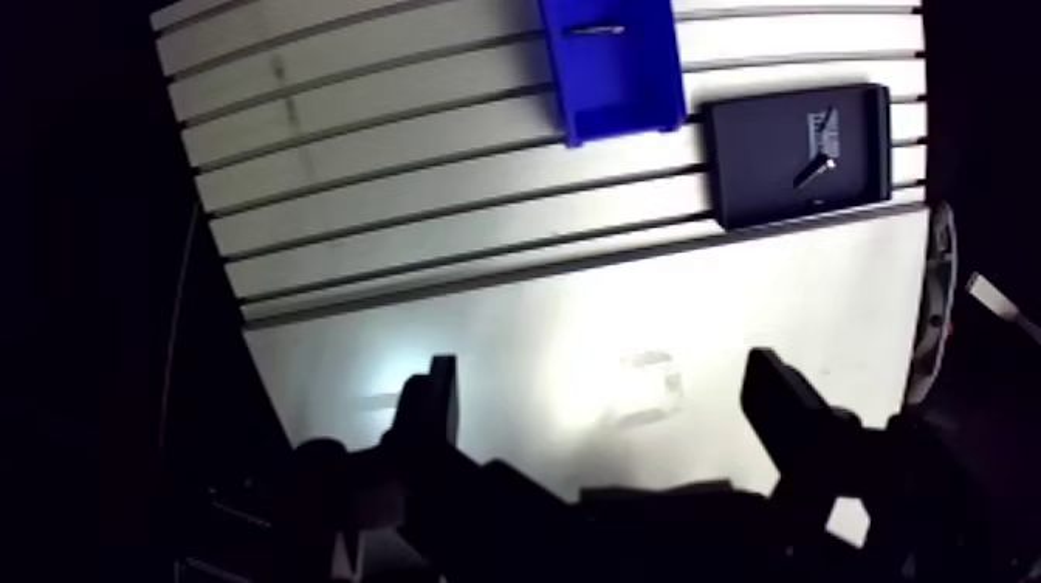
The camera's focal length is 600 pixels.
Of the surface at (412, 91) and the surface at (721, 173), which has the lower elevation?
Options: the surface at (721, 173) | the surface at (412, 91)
the surface at (412, 91)

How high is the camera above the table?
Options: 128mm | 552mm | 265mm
552mm

